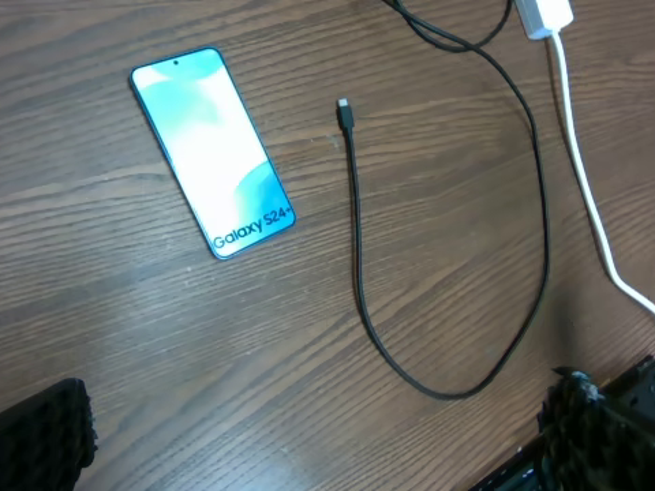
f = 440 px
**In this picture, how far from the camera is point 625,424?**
3.0 in

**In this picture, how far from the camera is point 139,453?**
11.9 in

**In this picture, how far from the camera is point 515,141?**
19.8 in

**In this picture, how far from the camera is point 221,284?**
13.4 in

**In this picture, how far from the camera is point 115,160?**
12.4 in

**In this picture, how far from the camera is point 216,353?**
13.1 in

